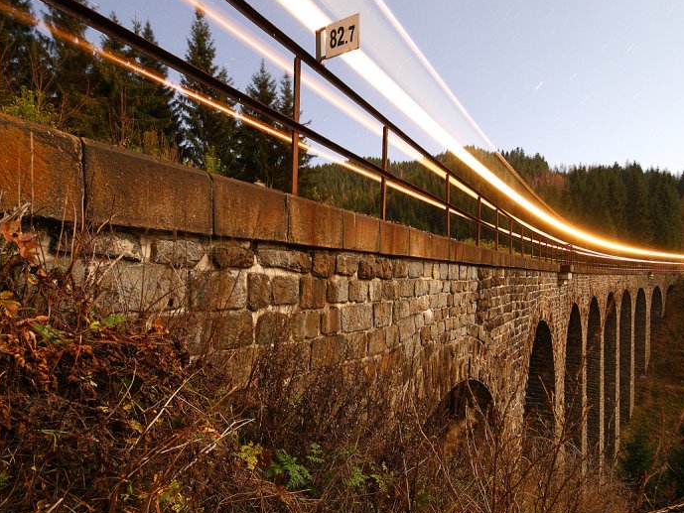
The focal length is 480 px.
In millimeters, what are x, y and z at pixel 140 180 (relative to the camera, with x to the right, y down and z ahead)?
(-904, -345, 2186)

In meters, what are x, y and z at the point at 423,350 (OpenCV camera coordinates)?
(0.92, 1.06, 5.36)

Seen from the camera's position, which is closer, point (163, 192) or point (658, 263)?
point (163, 192)

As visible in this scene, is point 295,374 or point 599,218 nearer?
point 295,374

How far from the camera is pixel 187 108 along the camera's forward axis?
23.8 metres

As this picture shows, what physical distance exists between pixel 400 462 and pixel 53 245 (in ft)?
8.25

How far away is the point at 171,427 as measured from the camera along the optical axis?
69.7 inches

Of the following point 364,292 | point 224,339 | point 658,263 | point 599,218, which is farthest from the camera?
point 599,218

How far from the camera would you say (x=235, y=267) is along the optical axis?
9.10 feet

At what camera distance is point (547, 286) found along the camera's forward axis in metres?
12.8

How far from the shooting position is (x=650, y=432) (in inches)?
1054

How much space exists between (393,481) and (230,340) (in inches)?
54.9

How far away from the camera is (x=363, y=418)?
11.2 ft

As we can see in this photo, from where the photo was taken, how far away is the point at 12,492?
4.61 ft

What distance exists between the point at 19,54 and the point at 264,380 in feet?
36.6

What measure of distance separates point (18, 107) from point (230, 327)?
110 inches

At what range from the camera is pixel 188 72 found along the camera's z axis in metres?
2.47

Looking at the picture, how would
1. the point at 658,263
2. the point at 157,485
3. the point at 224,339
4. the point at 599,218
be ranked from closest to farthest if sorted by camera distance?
the point at 157,485, the point at 224,339, the point at 658,263, the point at 599,218

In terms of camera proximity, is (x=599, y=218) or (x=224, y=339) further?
(x=599, y=218)

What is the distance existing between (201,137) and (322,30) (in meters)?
21.3

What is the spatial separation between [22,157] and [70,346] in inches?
29.3

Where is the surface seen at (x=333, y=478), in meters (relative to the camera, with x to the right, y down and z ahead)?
(-0.05, 1.20, 2.59)

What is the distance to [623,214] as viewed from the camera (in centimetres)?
7651
